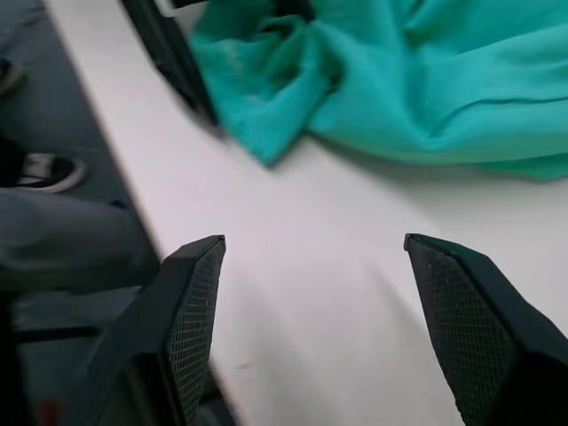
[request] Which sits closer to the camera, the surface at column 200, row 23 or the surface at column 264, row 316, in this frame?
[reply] The surface at column 264, row 316
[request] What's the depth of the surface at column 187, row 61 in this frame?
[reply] Approximately 7.2 inches
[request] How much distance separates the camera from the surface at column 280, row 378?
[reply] Approximately 5.6 inches
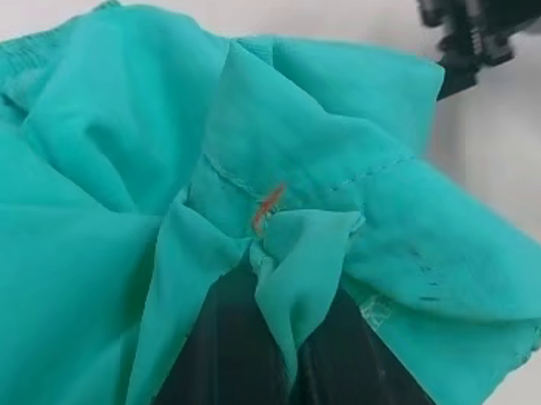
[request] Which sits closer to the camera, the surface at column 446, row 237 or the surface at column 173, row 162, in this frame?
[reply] The surface at column 446, row 237
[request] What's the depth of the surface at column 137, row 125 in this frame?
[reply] Approximately 5.7 inches
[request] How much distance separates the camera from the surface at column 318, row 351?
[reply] Approximately 2.7 inches
